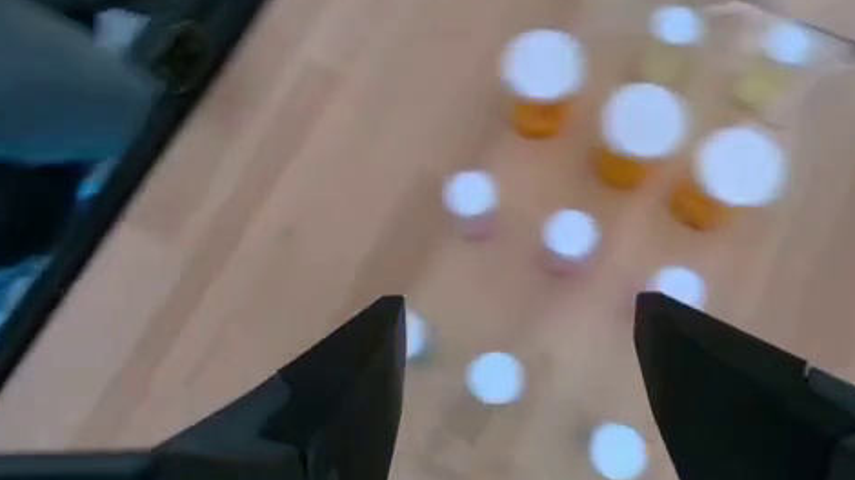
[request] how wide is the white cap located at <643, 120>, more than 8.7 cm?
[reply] No.
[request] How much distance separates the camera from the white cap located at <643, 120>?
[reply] 13.0 in.
